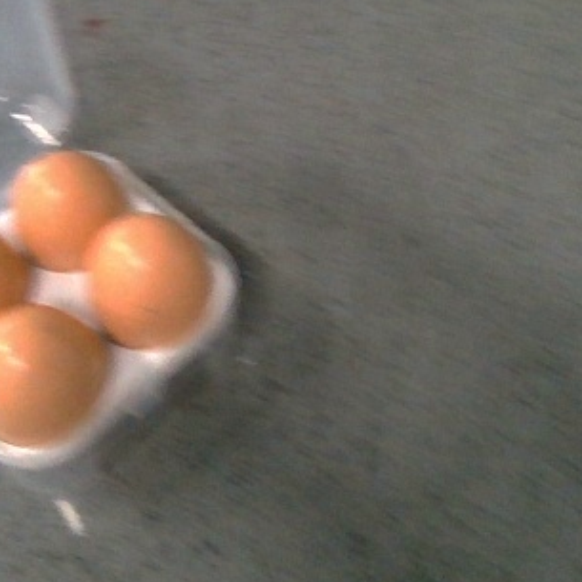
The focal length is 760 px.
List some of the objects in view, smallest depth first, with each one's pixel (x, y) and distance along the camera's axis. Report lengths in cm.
1. orange ball: [149, 275], 23.4 cm
2. orange ball: [60, 199], 25.8 cm

